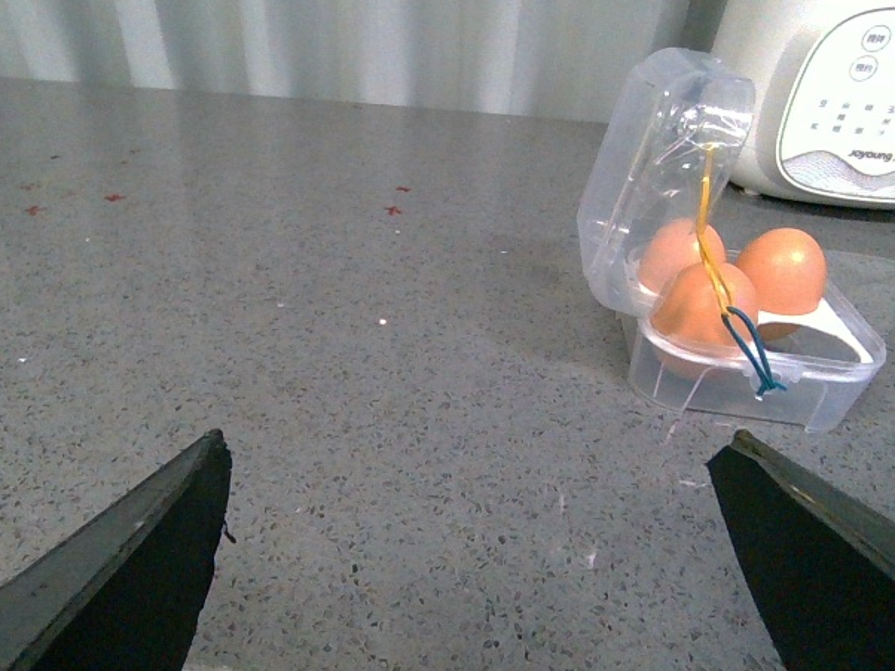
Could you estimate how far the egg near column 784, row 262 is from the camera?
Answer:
approximately 27.9 centimeters
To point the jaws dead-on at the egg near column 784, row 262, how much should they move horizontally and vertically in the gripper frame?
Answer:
16.5 centimeters to the right; 4.4 centimeters down
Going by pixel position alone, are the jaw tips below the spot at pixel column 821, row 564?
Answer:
no
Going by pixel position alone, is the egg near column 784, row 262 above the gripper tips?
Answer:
yes
